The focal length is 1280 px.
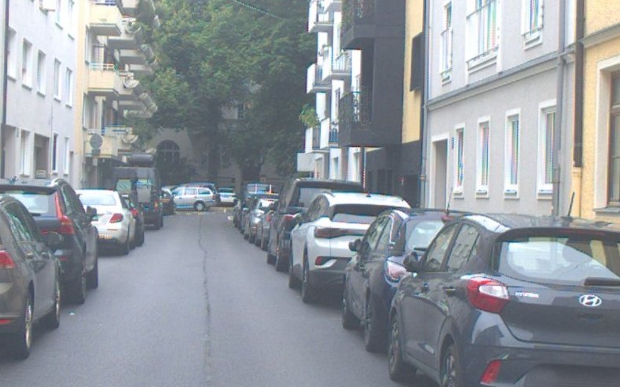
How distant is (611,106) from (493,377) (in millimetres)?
11355

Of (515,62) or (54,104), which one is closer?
(515,62)

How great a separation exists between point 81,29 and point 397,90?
23.1m

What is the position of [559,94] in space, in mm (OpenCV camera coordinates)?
(4039, -1532, 20994)

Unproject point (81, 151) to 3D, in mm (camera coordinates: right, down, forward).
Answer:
(-10070, -1746, 55803)

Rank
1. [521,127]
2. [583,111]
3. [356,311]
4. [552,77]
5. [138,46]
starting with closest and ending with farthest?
[356,311] → [583,111] → [552,77] → [521,127] → [138,46]

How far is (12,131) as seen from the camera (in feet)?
131

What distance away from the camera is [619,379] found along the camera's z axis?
28.8ft

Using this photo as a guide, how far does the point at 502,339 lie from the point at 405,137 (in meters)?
28.0

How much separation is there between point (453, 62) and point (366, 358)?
18.1 meters

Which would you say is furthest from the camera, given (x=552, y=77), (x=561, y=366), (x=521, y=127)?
(x=521, y=127)

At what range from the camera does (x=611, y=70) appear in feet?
63.2

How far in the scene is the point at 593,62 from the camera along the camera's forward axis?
19.8 m

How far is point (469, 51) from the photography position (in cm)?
2811

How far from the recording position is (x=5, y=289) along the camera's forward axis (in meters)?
11.2

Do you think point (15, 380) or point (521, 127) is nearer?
point (15, 380)

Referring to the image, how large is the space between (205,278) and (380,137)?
48.8 ft

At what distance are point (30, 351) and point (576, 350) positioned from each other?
5249 mm

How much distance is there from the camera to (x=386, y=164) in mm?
39971

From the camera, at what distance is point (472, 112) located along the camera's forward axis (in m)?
28.1

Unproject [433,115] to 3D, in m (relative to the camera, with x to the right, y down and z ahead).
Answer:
(3.12, -1.90, 32.66)

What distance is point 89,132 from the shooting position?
5919 centimetres

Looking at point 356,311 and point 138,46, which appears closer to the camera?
point 356,311
